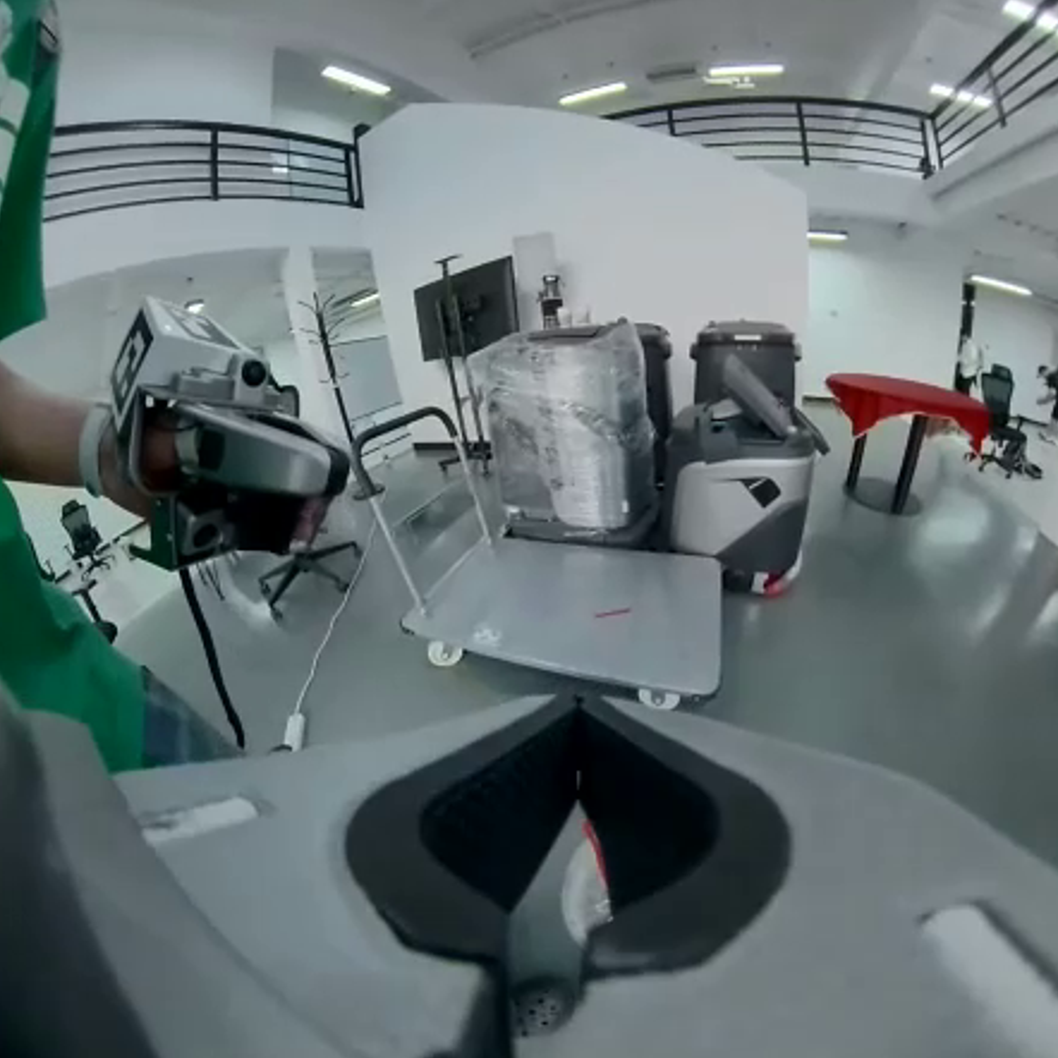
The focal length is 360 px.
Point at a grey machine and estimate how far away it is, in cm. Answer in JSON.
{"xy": [745, 451], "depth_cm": 117.8}
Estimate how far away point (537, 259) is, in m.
2.194
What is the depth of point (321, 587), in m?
1.790
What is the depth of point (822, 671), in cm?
106.9
